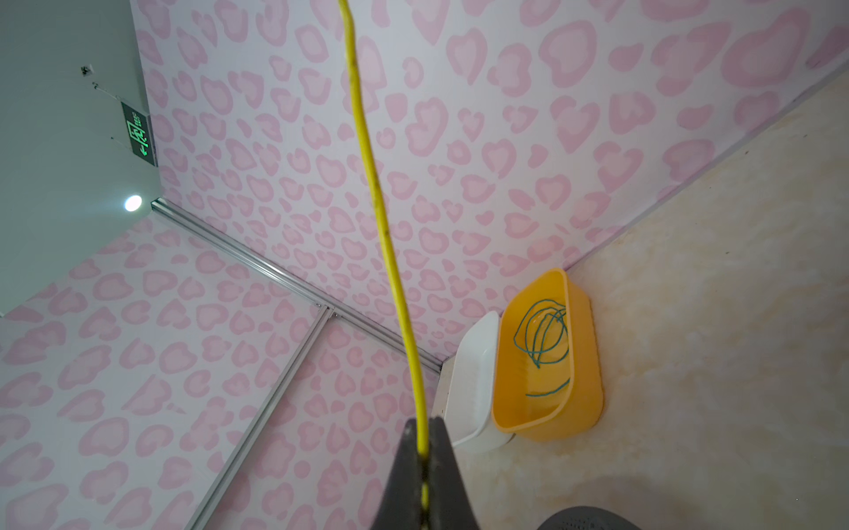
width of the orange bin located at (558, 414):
6.5 in
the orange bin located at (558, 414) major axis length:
9.7 in
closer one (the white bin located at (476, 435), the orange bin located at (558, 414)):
The orange bin
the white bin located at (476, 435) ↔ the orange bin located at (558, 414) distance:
6.4 in
